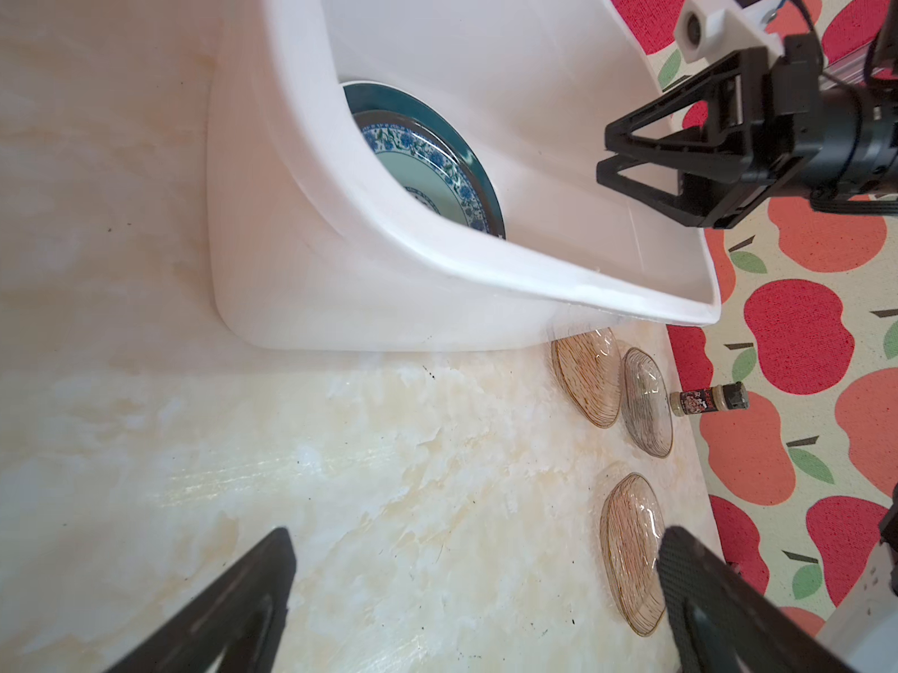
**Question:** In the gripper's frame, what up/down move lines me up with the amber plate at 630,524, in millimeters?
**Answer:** 318 millimeters down

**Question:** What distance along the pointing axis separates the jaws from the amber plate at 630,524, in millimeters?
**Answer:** Approximately 247 millimeters

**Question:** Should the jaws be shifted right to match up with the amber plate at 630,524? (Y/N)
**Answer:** Y

